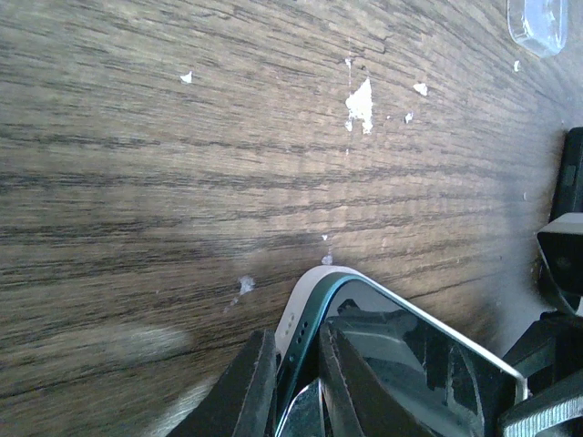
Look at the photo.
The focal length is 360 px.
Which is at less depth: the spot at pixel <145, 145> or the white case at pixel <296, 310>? spot at pixel <145, 145>
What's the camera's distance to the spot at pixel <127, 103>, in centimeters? 8.0
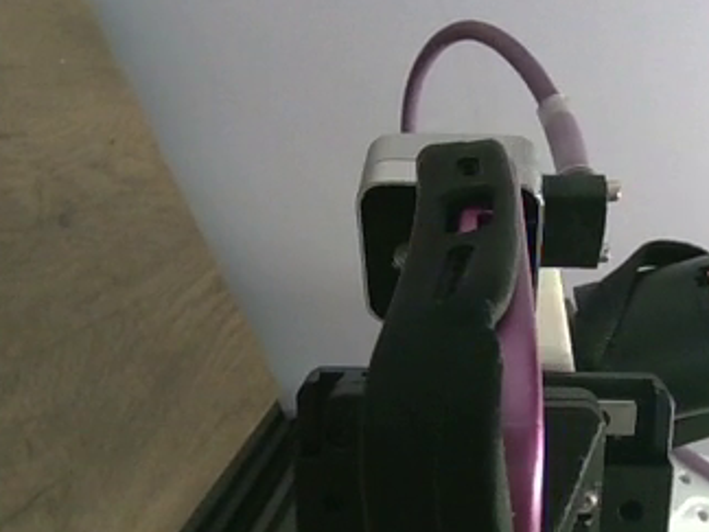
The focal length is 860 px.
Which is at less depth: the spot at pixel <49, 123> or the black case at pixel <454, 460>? black case at pixel <454, 460>
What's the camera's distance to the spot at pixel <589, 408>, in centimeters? 20.2
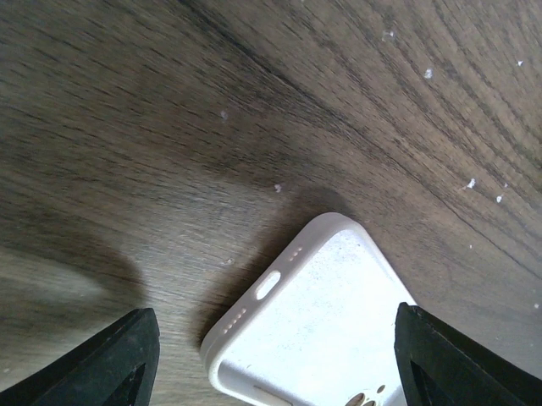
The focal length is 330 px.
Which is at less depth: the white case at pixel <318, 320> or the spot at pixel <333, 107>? spot at pixel <333, 107>
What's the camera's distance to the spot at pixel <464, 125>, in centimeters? 14.5
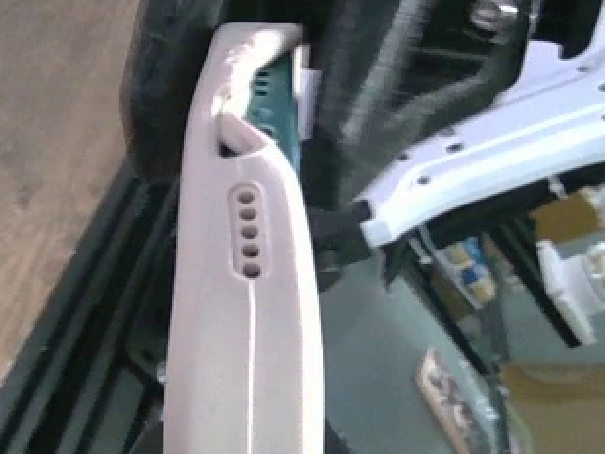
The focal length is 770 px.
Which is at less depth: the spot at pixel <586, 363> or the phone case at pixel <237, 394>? phone case at pixel <237, 394>
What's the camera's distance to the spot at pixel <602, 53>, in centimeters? 45.6
